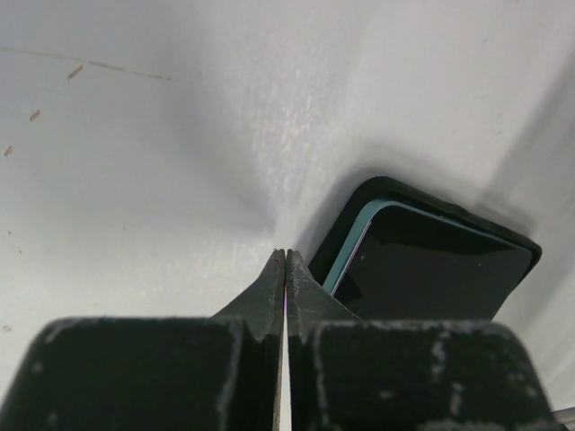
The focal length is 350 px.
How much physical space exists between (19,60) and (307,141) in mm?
96

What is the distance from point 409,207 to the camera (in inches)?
6.10

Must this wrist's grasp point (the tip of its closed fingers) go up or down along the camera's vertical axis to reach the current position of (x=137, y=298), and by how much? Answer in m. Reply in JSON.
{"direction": "down", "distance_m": 0.019}

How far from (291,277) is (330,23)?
8.8cm

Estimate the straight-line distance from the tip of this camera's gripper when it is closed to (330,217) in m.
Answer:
0.032

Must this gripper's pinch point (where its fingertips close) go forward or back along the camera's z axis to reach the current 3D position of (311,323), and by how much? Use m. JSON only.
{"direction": "back", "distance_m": 0.073}

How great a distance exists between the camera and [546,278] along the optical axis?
258mm

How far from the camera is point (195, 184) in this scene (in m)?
0.138

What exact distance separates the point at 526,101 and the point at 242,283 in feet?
0.528

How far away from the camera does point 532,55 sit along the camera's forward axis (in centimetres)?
15.2

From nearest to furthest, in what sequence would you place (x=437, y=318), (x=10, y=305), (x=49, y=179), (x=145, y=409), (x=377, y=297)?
1. (x=145, y=409)
2. (x=49, y=179)
3. (x=10, y=305)
4. (x=377, y=297)
5. (x=437, y=318)

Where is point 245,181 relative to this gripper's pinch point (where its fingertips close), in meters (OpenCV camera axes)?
(-0.017, -0.033, -0.005)

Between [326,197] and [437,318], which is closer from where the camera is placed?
[326,197]

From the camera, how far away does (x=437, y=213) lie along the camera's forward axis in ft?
0.543

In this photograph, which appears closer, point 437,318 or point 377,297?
point 377,297

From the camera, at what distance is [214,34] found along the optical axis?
113mm

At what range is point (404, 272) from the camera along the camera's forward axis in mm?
179

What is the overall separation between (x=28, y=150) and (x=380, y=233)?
137 mm

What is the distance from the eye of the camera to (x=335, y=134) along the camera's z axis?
0.473 feet

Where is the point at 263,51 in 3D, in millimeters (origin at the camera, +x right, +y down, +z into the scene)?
(-9, -57, 120)

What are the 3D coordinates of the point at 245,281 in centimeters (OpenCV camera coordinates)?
(-2.2, 3.1, 17.3)

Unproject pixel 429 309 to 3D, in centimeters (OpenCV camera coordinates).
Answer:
(8.2, 5.4, 20.6)

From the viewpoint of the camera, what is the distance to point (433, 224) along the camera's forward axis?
0.166 m

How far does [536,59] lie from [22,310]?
24.6cm

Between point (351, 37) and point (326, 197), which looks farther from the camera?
point (326, 197)

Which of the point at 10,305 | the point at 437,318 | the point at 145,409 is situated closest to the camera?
the point at 145,409

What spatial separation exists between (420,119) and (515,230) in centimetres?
11.4
